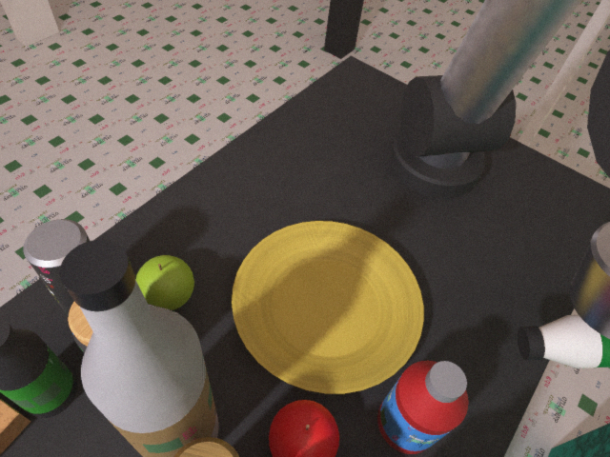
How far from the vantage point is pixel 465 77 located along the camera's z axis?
1.745ft

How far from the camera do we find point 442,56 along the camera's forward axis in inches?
92.78

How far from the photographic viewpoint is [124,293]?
0.730 feet

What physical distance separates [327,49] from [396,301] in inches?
77.87

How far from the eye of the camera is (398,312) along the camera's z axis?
0.540 m

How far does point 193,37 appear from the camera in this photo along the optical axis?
2274 millimetres

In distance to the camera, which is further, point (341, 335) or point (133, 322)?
point (341, 335)

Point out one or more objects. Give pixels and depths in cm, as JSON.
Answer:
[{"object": "plate", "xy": [327, 307], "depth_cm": 54.6}]

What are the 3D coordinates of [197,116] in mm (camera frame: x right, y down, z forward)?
(-444, -464, 1935)

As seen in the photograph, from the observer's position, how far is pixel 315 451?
404 millimetres

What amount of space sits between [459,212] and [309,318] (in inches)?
10.83

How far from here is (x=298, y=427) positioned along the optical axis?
41.1cm

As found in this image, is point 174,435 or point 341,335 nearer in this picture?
point 174,435

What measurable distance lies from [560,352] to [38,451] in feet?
1.586

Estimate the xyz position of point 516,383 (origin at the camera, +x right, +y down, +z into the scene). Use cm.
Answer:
(23.2, 17.0, 51.4)

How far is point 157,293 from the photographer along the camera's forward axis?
49.0 cm

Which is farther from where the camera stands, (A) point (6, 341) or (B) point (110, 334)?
(A) point (6, 341)

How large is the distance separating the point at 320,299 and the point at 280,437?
0.177 m
